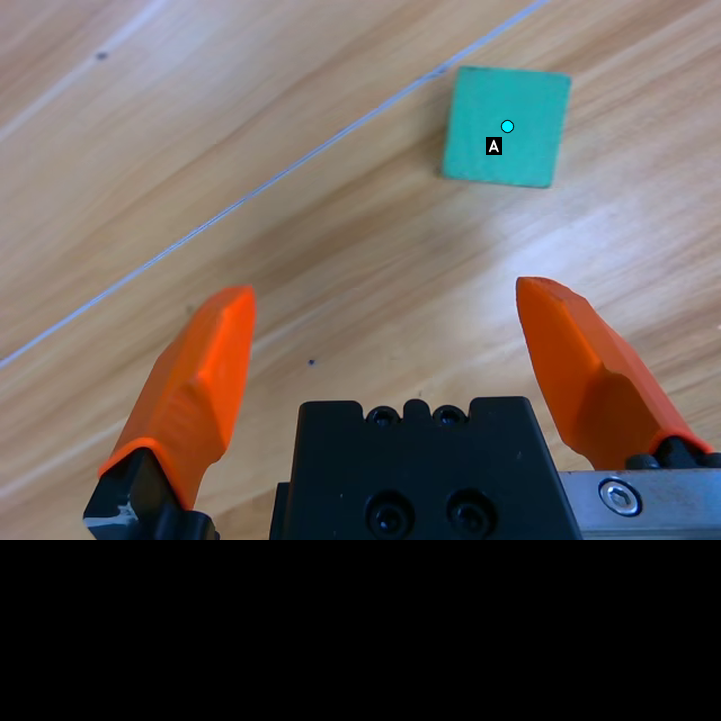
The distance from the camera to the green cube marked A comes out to 6 in.
